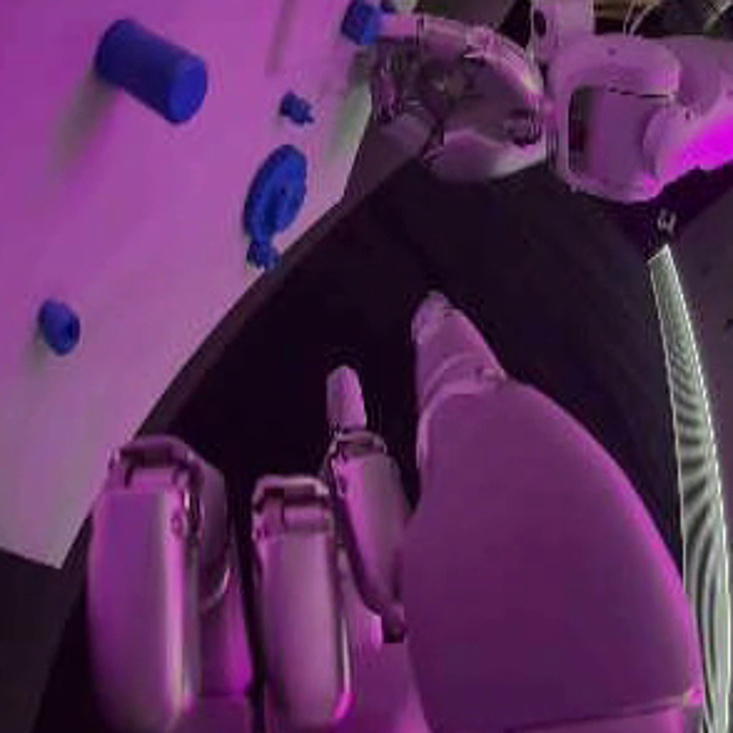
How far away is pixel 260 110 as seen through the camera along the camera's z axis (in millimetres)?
181

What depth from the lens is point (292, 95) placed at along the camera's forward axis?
193 millimetres

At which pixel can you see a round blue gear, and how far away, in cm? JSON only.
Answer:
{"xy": [273, 195], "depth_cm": 23.2}

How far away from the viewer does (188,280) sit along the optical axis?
20.8cm

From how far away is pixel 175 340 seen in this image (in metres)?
0.23

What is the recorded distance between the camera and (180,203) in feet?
0.54

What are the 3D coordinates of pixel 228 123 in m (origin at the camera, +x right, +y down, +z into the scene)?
(-0.077, -0.105, 0.164)

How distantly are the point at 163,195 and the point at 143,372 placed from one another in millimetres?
98

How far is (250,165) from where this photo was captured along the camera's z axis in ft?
0.68

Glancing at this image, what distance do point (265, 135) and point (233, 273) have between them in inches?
3.69

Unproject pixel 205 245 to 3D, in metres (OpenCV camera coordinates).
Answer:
(-0.105, -0.065, 0.209)

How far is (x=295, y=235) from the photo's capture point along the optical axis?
0.34m

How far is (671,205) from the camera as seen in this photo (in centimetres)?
186.0

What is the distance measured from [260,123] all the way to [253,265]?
11.6cm
